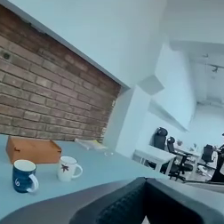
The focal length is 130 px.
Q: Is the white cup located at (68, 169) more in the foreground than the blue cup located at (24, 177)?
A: Nope
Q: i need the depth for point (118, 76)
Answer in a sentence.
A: That's 1202 mm.
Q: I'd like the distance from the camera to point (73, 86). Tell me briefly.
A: 1054 mm, roughly.
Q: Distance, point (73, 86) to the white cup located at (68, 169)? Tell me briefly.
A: About 693 mm, straight-line.
